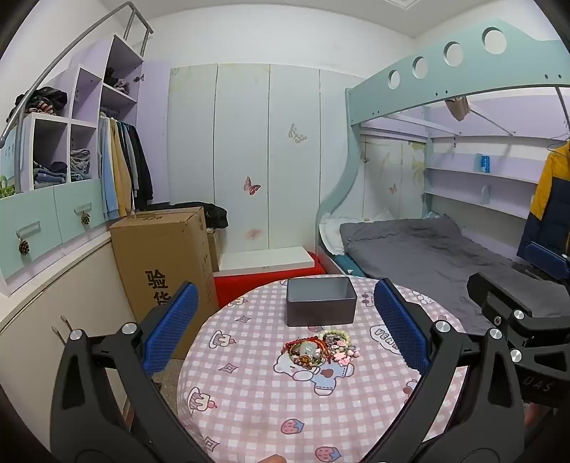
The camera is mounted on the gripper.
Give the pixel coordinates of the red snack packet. This image doesn't seem to have a red snack packet in it.
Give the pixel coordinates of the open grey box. [320, 301]
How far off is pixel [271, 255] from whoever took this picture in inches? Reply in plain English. I'd estimate 62.2 inches.
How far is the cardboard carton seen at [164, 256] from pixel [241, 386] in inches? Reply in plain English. approx 29.7 inches
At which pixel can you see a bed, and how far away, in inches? [427, 249], 47.0 inches
